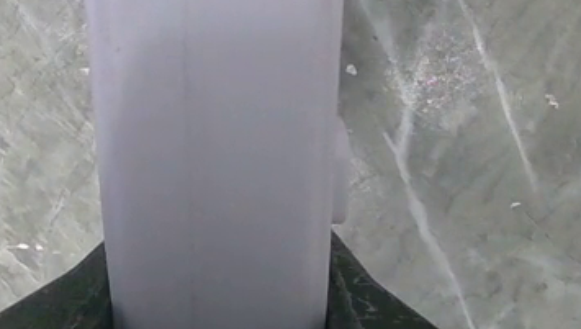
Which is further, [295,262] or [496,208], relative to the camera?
[496,208]

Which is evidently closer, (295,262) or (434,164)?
(295,262)

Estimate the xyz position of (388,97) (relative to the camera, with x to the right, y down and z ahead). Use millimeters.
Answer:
(24, -17, 175)

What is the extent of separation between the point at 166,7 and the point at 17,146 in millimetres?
111

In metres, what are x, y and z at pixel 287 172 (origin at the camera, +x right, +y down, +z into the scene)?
(-0.001, 0.001, 0.093)

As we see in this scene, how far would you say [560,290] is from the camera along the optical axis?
0.659 ft

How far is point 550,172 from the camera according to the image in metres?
0.185

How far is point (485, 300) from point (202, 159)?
0.135m

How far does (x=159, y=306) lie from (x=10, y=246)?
0.113m

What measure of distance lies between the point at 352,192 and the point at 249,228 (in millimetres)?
95

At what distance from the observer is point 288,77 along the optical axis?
8.9cm

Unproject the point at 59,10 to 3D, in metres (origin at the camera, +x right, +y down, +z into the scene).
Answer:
(-0.055, -0.036, 0.165)

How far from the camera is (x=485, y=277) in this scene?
7.84 inches

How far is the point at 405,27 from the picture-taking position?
167 mm

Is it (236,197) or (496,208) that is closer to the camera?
(236,197)

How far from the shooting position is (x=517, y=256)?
0.642 ft

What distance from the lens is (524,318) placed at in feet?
0.673

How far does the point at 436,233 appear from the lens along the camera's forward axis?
0.192 m

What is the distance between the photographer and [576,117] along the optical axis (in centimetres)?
17.8
